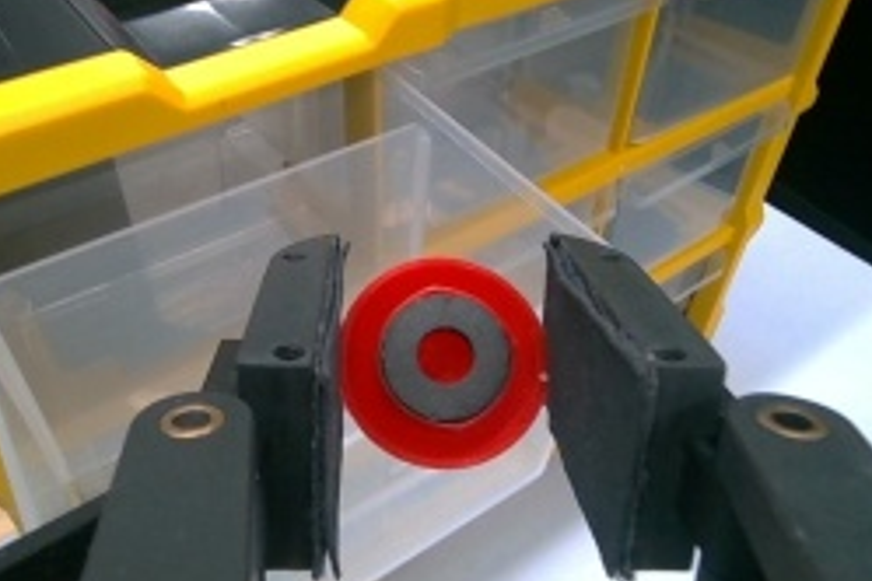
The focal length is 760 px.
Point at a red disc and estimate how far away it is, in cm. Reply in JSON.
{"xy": [428, 442], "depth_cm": 8.9}
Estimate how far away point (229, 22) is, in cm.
20.5
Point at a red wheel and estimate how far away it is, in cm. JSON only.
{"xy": [443, 334], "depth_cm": 9.1}
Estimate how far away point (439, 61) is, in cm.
21.8
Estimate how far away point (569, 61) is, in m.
0.270
